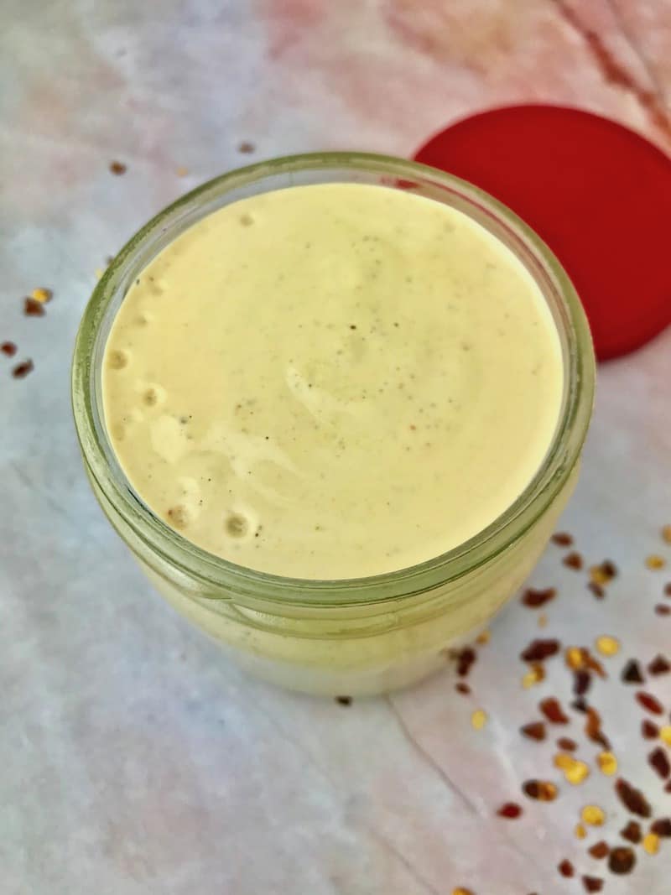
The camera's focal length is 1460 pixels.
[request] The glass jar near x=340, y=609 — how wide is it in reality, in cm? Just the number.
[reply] 7.5
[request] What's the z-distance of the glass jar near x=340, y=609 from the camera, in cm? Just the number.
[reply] 19.1
